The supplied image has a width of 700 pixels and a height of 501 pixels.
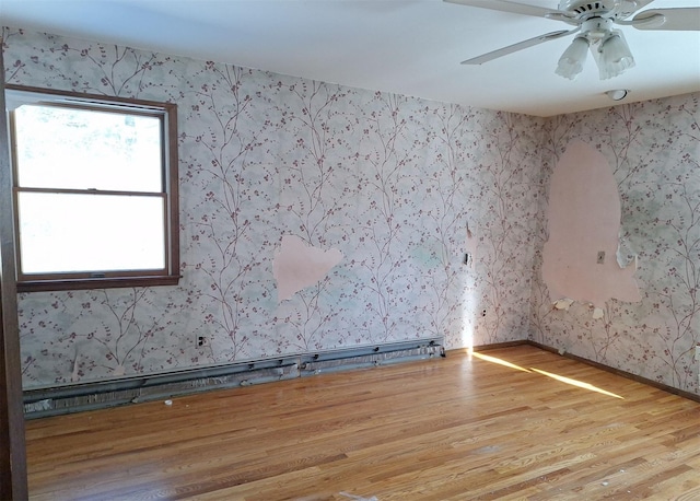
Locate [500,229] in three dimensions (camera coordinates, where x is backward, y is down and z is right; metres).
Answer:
(-4.45, -0.21, 1.50)

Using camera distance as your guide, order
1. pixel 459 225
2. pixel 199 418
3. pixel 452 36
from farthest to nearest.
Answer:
pixel 459 225
pixel 199 418
pixel 452 36

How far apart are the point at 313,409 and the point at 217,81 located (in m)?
2.34

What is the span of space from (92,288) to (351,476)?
1.98 m

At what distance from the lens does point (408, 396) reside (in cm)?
327

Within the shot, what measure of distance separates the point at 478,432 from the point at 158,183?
8.69ft

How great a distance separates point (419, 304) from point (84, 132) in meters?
2.91

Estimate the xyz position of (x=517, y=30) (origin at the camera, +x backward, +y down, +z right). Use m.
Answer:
(-2.26, -1.11, 0.85)

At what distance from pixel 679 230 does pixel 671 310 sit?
2.06ft

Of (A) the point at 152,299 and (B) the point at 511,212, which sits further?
(B) the point at 511,212

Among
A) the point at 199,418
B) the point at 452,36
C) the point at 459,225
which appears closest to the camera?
the point at 452,36

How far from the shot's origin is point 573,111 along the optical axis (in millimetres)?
4172

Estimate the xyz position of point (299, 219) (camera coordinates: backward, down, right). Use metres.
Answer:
(-3.47, -0.24, -0.39)

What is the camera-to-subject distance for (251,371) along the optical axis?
338 cm

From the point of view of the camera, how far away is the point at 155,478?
7.23 ft

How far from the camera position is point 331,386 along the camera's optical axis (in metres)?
3.41

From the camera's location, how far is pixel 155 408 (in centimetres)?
296

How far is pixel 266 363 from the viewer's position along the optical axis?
345 centimetres

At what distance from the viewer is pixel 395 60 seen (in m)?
2.86

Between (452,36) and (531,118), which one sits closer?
(452,36)

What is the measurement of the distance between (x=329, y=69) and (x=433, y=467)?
2.58 metres

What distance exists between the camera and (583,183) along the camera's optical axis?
164 inches

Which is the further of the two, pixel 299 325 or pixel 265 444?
pixel 299 325
